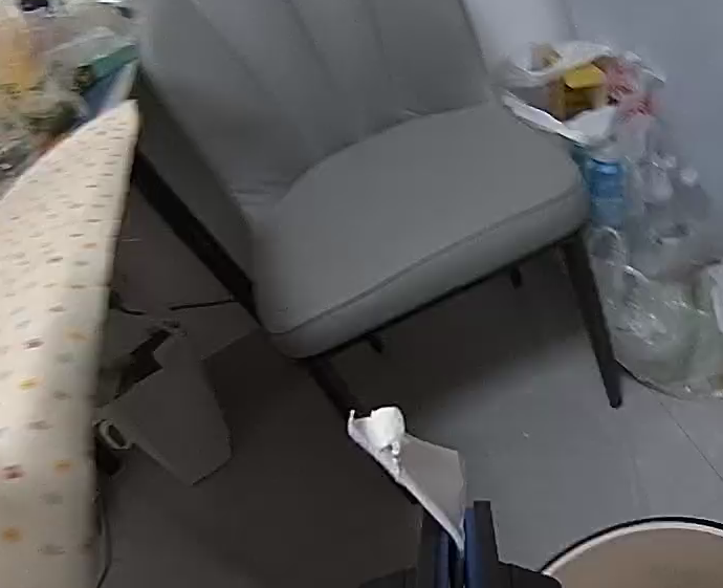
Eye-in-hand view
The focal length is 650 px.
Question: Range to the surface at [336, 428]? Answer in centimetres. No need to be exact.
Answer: 122

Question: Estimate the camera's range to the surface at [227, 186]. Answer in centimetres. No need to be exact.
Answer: 99

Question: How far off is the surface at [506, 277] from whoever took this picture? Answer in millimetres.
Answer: 1301

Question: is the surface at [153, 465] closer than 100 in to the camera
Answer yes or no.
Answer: yes

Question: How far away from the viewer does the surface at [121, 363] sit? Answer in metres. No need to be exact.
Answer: 1.25

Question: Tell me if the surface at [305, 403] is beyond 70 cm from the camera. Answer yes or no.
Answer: yes

